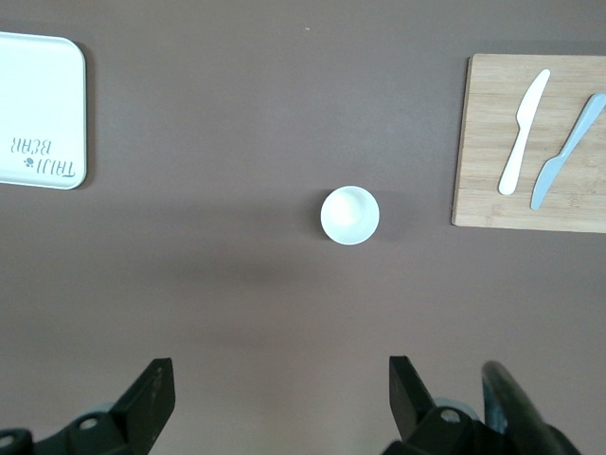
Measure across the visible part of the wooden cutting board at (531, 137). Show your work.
Physical size: about 23.9 cm
Opposite edges: (528, 228), (534, 55)
Apparent size = sqrt((534 - 528)^2 + (228 - 55)^2) = 173 px
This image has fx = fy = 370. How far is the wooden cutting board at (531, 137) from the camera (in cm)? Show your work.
Distance from the camera = focal length * physical size / apparent size = 370 * 23.9 / 173 = 51.1 cm
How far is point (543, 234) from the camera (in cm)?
54.5
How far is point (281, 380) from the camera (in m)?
0.611
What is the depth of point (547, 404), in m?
0.591
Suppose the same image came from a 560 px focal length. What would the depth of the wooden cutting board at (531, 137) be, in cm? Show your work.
Distance from the camera = focal length * physical size / apparent size = 560 * 23.9 / 173 = 77.4 cm
